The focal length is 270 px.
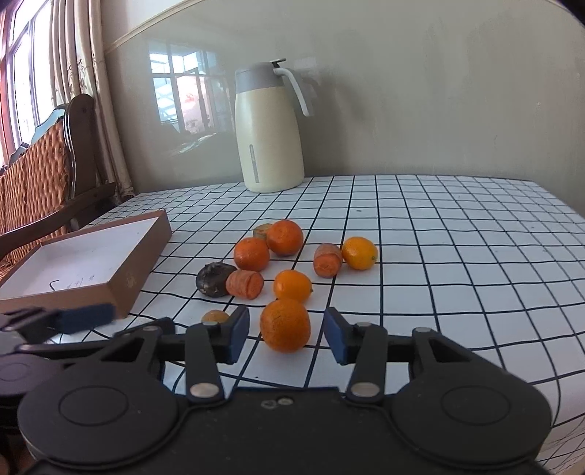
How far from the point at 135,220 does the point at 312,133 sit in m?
0.429

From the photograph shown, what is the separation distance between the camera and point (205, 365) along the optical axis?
6.8cm

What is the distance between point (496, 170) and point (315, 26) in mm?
544

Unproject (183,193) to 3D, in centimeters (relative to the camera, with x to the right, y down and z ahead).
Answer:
(-27.3, -14.6, 67.0)

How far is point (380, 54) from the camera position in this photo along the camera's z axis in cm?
46.3

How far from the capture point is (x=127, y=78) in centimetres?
63.2

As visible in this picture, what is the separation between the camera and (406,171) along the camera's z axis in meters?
0.577

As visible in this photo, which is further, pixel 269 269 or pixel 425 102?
pixel 425 102

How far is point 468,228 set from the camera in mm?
313

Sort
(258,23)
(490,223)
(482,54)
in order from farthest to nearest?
(258,23) > (482,54) > (490,223)

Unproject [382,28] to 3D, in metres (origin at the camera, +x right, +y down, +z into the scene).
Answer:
(0.210, -0.488, 0.426)

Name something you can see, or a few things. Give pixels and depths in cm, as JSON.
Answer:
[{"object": "table", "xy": [457, 255], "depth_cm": 26.5}, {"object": "open box", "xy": [73, 266], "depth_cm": 37.1}]

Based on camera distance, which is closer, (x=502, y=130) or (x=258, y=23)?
(x=502, y=130)

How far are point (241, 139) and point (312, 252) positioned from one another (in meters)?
0.326

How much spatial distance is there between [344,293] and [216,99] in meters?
0.614

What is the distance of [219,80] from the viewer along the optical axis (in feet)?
1.925

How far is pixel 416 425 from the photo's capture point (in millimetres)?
43

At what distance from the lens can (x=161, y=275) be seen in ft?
1.057
